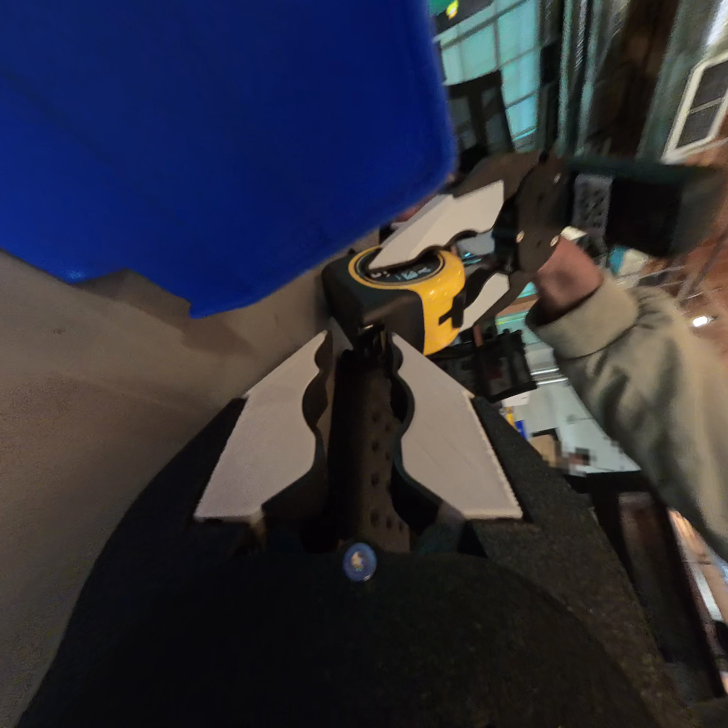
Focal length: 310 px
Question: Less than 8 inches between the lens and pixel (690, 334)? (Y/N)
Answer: N.

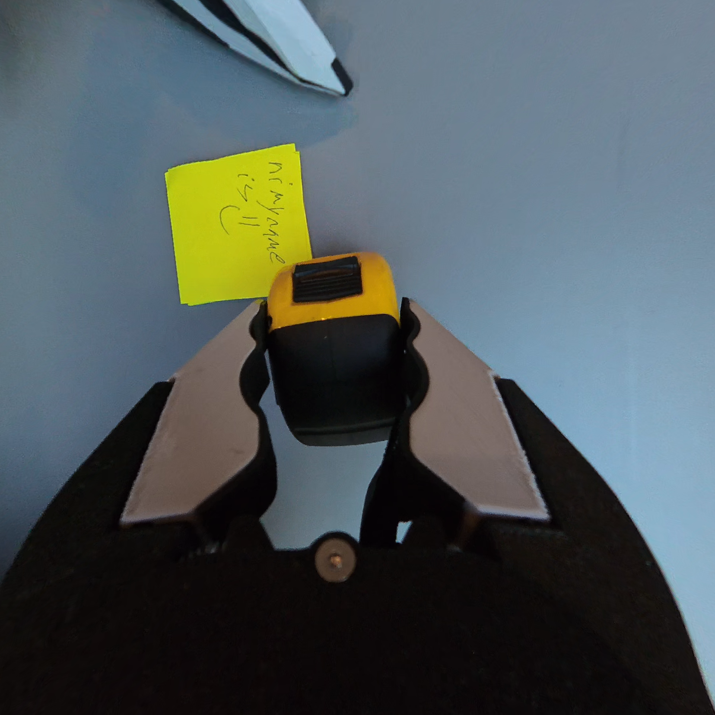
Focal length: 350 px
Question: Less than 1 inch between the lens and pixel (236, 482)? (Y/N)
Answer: N.

